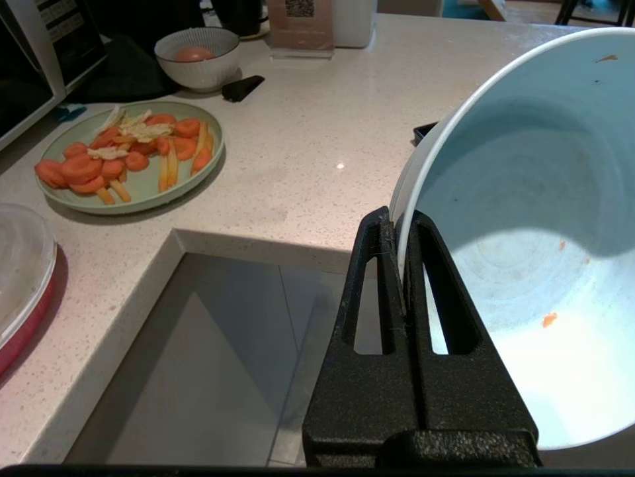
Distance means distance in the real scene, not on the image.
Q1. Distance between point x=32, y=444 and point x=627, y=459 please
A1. Approx. 47.3 inches.

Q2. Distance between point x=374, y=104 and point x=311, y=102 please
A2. Approx. 3.3 inches.

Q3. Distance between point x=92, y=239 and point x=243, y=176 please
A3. Approx. 6.3 inches.

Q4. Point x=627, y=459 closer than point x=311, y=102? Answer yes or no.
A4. No.

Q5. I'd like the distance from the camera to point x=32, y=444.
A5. Approx. 11.9 inches.

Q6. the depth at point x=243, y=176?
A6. Approx. 19.1 inches.

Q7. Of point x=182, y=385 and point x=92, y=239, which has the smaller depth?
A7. Point x=92, y=239.

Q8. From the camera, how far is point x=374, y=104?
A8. Approx. 22.7 inches.

